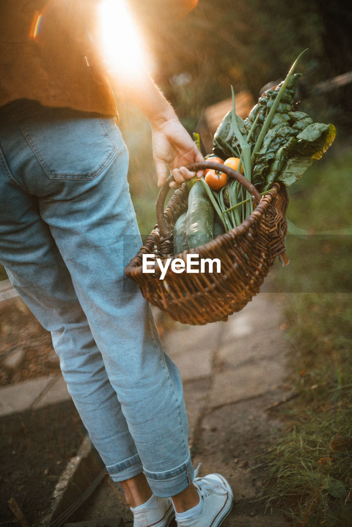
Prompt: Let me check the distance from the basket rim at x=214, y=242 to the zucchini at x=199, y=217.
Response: 23.2 cm.

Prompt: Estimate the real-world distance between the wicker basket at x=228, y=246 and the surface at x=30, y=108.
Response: 44.0 cm.

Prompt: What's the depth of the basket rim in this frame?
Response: 86.2 cm.

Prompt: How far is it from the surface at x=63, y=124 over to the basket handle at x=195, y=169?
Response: 31.5 cm.

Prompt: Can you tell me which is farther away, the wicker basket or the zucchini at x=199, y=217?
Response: The zucchini.

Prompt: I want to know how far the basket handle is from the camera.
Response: 105.6 cm.

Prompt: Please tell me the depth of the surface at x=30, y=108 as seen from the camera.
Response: 84.8 cm.

